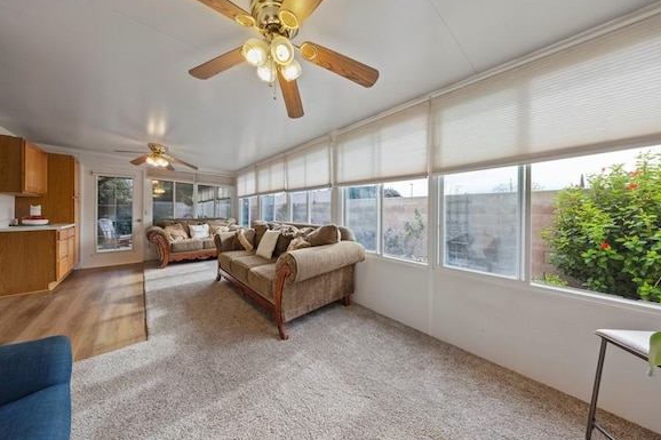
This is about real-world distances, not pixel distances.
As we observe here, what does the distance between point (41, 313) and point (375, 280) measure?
3635mm

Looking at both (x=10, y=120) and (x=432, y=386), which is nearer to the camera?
(x=432, y=386)

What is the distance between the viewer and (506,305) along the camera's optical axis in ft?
6.18

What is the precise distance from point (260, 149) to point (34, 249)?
10.9 feet

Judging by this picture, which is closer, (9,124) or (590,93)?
(590,93)

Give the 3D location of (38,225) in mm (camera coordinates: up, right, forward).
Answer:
(-76, -4145, 3210)

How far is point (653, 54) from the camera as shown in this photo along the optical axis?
4.36 feet

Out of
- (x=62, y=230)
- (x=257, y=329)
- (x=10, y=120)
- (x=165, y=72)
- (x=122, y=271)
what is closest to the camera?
(x=165, y=72)

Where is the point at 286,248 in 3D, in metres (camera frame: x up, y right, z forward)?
(-0.37, -0.60, 3.15)

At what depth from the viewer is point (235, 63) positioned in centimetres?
139

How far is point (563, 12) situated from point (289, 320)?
2902 mm

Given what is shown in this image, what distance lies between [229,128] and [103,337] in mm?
2578

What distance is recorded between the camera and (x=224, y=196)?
6.44 m

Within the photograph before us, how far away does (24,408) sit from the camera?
835 millimetres

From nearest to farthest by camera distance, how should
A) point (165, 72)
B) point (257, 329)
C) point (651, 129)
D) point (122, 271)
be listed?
point (651, 129), point (165, 72), point (257, 329), point (122, 271)

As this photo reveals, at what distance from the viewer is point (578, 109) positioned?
1540 mm

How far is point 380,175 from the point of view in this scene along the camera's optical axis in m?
2.70

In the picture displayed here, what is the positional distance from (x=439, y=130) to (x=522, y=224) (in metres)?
1.01

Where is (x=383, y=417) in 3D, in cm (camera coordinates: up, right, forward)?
(-111, 29, 139)

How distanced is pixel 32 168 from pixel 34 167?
0.35 feet

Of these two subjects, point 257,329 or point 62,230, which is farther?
point 62,230

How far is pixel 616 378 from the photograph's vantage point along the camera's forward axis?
1479mm

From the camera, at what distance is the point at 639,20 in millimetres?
1352
